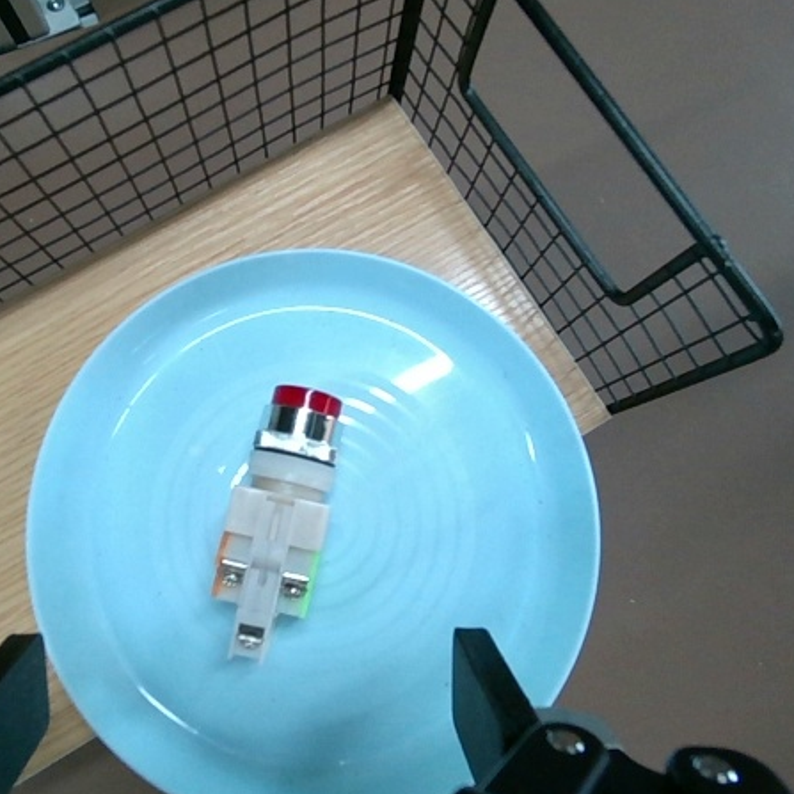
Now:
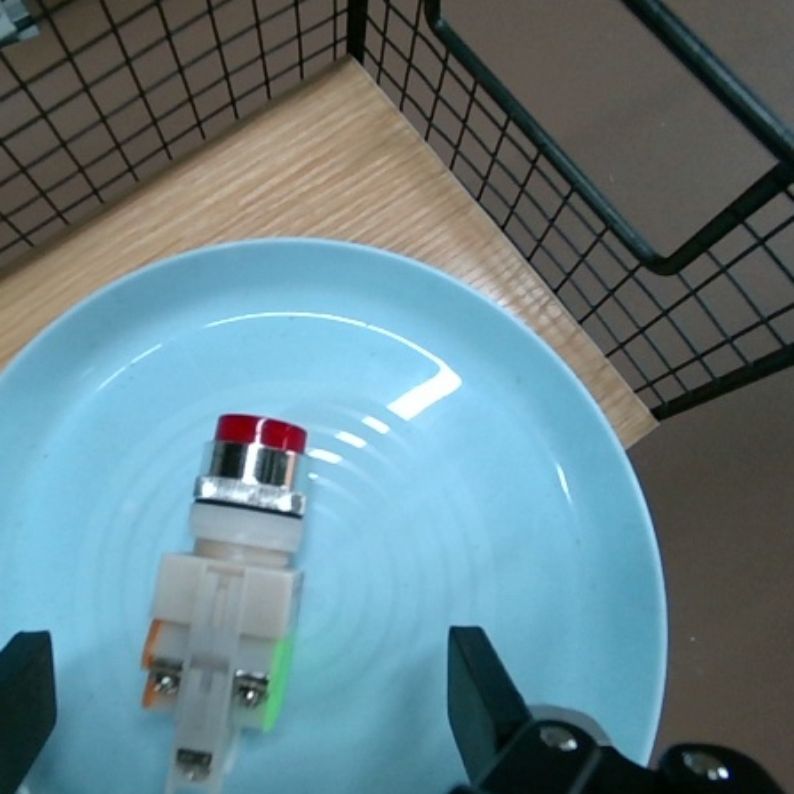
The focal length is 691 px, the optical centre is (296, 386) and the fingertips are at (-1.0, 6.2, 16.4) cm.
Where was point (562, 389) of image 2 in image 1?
[539, 387]
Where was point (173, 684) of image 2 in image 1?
[236, 579]
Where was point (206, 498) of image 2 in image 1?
[265, 446]
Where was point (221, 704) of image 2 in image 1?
[272, 594]
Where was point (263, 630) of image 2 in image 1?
[305, 545]
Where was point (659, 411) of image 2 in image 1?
[612, 407]
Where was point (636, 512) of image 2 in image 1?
[586, 483]
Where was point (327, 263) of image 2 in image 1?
[364, 271]
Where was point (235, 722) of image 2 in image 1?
[281, 609]
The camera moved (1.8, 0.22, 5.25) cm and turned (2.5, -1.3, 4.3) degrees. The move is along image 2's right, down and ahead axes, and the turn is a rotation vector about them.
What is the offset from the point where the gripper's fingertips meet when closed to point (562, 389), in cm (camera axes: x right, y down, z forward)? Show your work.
Match in image 1: (539, 387)
Lens distortion: small
Corrected for the turn = (539, 387) rotated by (-2.5, 1.3, -4.3) degrees = (557, 398)
Parallax in y = 398 - 389 = 9 px, too small to triangulate
Depth by eye ≈ 18.6 cm
Right of the camera = (x - centre x) · depth / focal length = (562 - 296) · 18.6 / 691 = 7.2 cm
Down from the camera = (y - centre y) · depth / focal length = (389 - 386) · 18.6 / 691 = 0.1 cm
From the fingertips = (right, down, depth) - fingertips = (7.2, 0.1, 18.6) - (-1.0, 6.2, 16.4) = (8.2, -6.1, 2.2) cm
Would the fingertips close on that exact spot? no
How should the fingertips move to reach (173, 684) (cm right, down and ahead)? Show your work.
Match in image 1: (236, 579)
Lens distortion: small
Corrected for the turn = (236, 579) rotated by (-2.5, 1.3, -4.3) degrees = (267, 615)
Parallax in x = 267 - 173 = 94 px
Pixels from centre = 267 - 296 = -29 px
Depth = (focal length · move right - pixels from centre · move ahead) / parallax = (691 · 1.8 - (-29) · 5.25) / 94 = (1243.8 - (-152.25)) / 94 = 1396.05 / 94 = 14.9 cm
Right of the camera = (x - centre x) · depth / focal length = (173 - 296) · 14.9 / 691 = -2.7 cm
Down from the camera = (y - centre y) · depth / focal length = (684 - 386) · 14.9 / 691 = 6.4 cm
From the fingertips = (right, down, depth) - fingertips = (-2.7, 6.4, 14.9) - (-1.0, 6.2, 16.4) = (-1.7, 0.2, -1.5) cm
Would the fingertips close on that exact spot? yes
